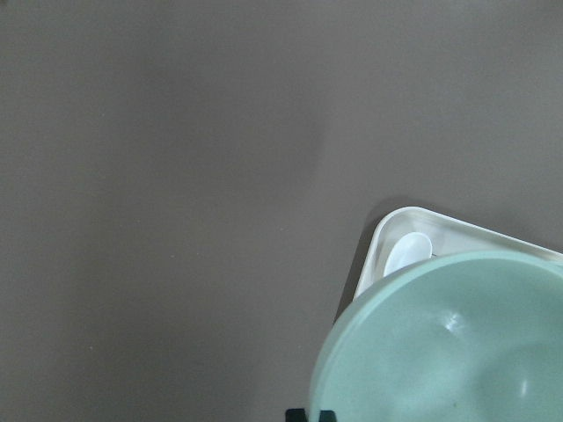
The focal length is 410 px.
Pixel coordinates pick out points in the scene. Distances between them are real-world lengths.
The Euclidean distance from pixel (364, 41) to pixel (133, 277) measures 29 cm.
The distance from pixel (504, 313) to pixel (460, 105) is 24 cm.
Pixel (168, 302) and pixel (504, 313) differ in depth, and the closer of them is pixel (504, 313).
